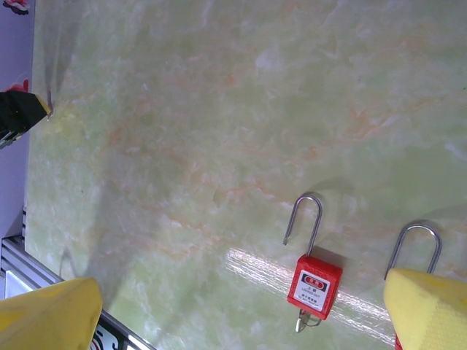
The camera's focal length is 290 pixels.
**Question:** How far is the key located at column 303, row 321 in front of your fingers, counting only the direction they point?
**Answer:** About 127 millimetres.

**Question:** In which lateral direction, left or right, does the key located at column 303, row 321 sit relative to the gripper?
**Answer:** Right.

**Question:** If I want the jaws centered on the key located at column 303, row 321 vertically in the wrist view, how far up or down do I go?
**Answer:** Down: 180 millimetres.

